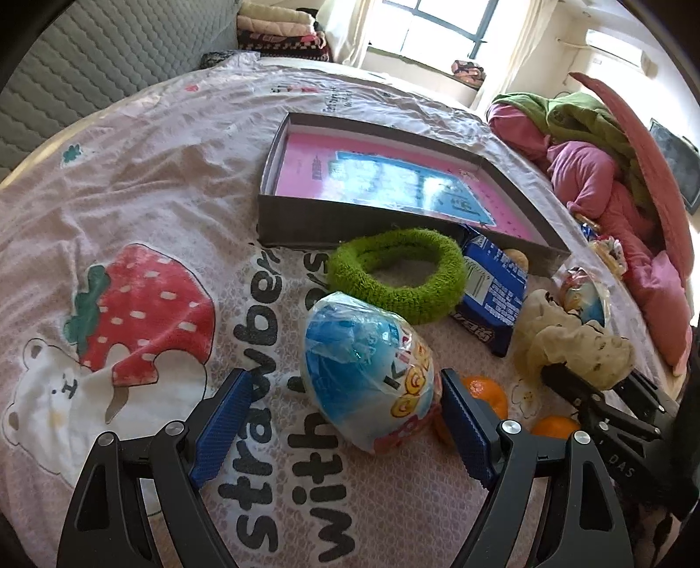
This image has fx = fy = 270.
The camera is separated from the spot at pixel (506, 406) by 11 centimetres.
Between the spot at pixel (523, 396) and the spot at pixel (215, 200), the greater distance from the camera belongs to the spot at pixel (215, 200).
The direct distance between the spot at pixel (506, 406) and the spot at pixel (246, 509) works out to 13 centimetres.
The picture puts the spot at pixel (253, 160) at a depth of 23 centimetres.
